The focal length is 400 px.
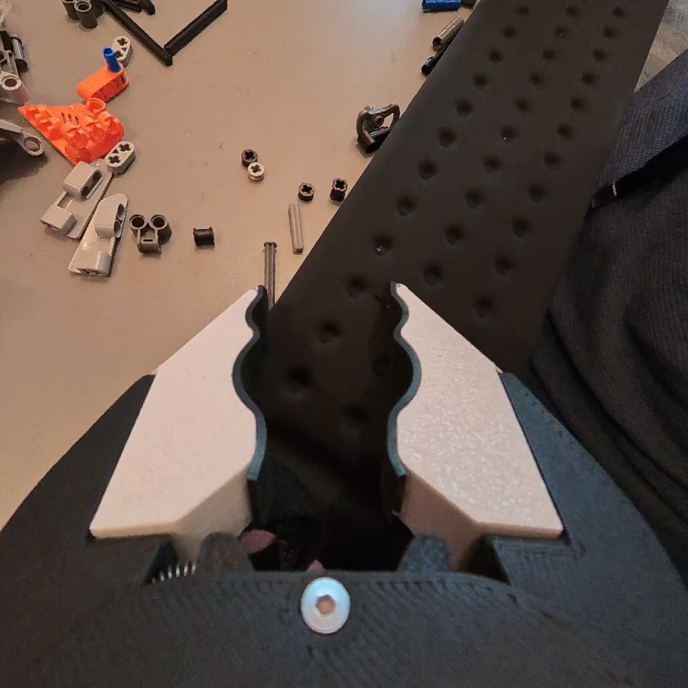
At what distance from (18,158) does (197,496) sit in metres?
0.18

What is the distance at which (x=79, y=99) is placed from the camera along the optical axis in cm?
17.2

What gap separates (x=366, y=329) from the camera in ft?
0.49

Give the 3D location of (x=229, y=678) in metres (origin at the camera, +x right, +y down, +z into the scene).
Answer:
(-0.013, 0.036, 0.044)

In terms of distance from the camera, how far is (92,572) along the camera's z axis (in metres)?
0.06

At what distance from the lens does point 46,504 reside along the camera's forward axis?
64 mm

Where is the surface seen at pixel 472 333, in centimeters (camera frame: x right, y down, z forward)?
(5.0, -0.5, 15.8)

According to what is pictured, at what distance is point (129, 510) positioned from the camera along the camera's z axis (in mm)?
63

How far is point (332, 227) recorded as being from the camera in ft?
0.54

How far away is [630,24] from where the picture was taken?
228mm

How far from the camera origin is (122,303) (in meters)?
0.15

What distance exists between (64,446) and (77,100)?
6.07 inches

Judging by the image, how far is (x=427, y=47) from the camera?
222mm

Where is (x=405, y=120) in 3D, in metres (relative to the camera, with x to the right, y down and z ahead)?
(0.028, -0.106, 0.185)

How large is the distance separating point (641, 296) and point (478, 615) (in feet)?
0.72
